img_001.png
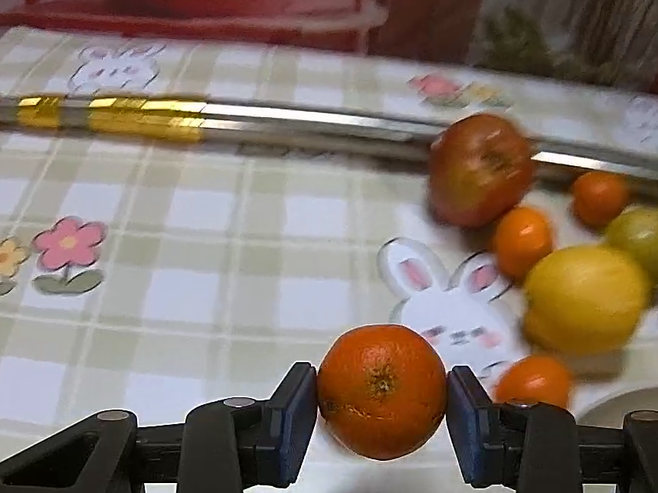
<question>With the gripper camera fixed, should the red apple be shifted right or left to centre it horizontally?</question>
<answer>left</answer>
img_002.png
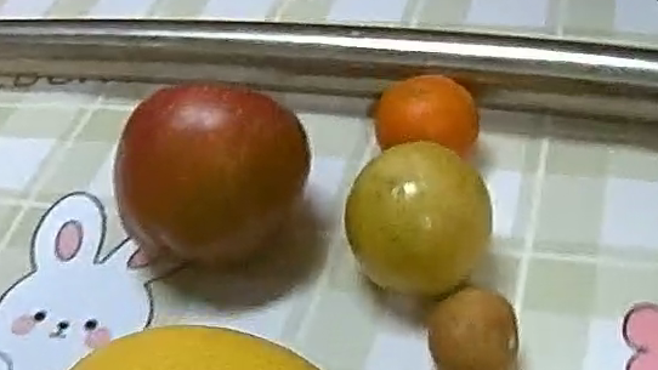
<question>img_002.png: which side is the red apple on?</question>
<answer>left</answer>
